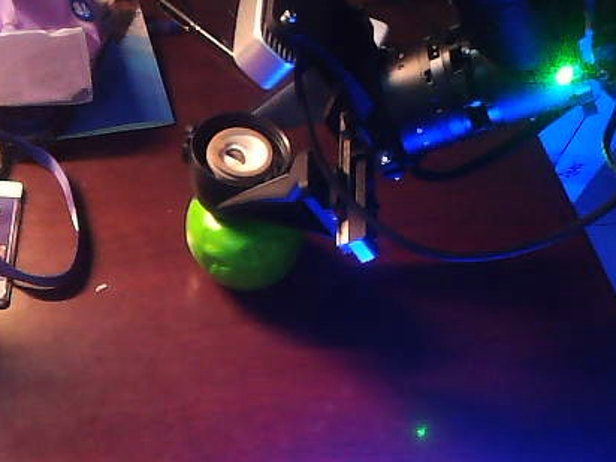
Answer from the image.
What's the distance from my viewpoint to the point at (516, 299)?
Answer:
Maybe 20 in.
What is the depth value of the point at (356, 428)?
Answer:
Looks like 17 in.
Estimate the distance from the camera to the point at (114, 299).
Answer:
It's roughly 18 in from the lens.
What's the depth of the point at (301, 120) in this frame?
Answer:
17 in or so.
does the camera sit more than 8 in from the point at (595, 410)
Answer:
yes
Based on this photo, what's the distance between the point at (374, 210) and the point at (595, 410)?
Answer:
About 9 in.
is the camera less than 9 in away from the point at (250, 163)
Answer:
no
